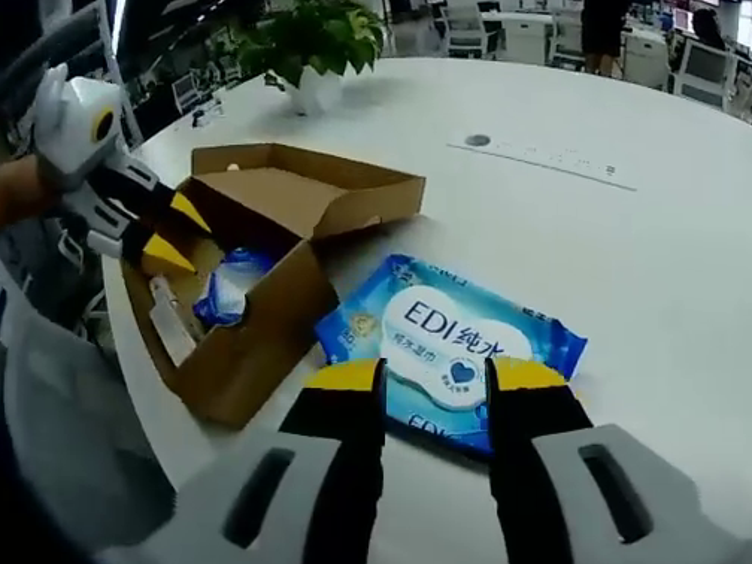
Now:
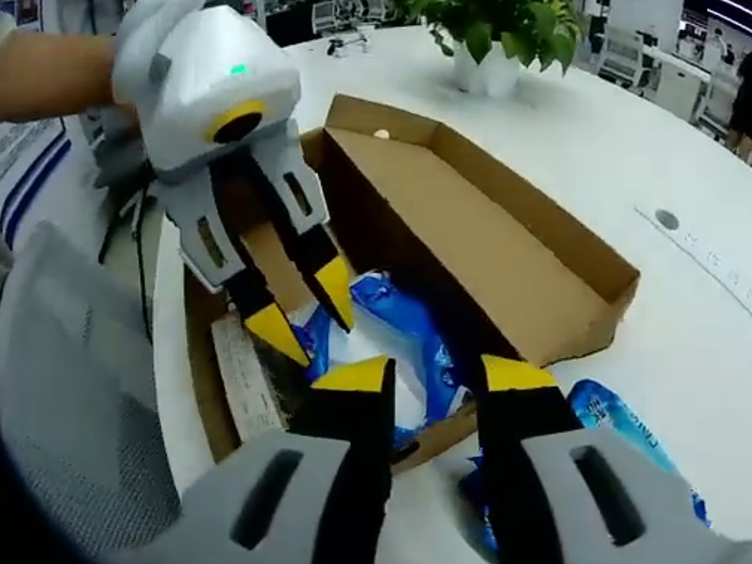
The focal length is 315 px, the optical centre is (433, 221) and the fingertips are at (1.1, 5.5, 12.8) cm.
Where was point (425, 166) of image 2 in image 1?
[266, 176]
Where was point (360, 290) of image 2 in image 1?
[229, 258]
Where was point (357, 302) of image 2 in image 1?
[226, 264]
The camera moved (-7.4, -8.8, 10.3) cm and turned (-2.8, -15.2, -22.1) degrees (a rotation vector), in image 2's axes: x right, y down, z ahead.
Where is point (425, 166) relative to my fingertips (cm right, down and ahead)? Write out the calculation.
Match in image 1: (266, 176)
Lens distortion: too large to triangulate
Depth by eye: about 33.5 cm
Right of the camera = (x - centre x) * depth / focal length = (425 - 433) * 33.5 / 315 = -0.9 cm
Down from the camera = (y - centre y) * depth / focal length = (166 - 221) * 33.5 / 315 = -5.8 cm
Offset = (right, down, depth) - fingertips = (-0.9, -5.8, 33.5) - (1.1, 5.5, 12.8) = (-2.0, -11.3, 20.7) cm
Would the fingertips close on that exact spot? no
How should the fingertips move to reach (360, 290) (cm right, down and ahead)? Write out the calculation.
Match in image 1: (229, 258)
Lens distortion: too large to triangulate
Depth by eye: about 20.5 cm
Right of the camera: about -5.0 cm
Down from the camera: about 4.6 cm
Offset = (right, down, depth) - fingertips = (-5.0, 4.6, 20.5) - (1.1, 5.5, 12.8) = (-6.1, -0.9, 7.7) cm
Would the fingertips close on that exact spot? no
